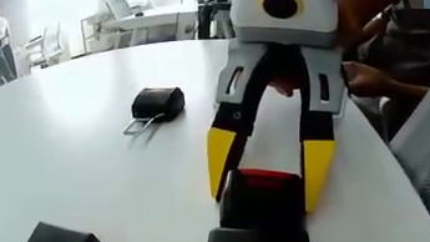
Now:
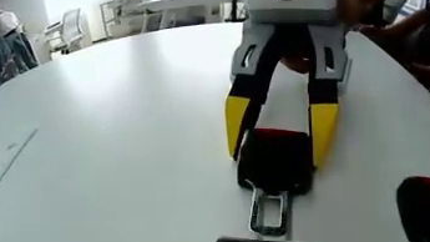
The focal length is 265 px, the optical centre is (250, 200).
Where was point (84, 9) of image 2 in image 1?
[63, 24]
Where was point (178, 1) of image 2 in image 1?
[150, 20]
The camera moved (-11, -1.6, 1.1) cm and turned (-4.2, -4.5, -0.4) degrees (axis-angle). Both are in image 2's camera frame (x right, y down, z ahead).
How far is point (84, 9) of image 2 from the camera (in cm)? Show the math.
In image 1: (63, 24)
Lens distortion: too large to triangulate
Estimated depth: about 296.7 cm
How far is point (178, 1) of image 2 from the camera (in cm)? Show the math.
In image 1: (150, 20)
Lens distortion: too large to triangulate
Estimated depth: about 140.7 cm
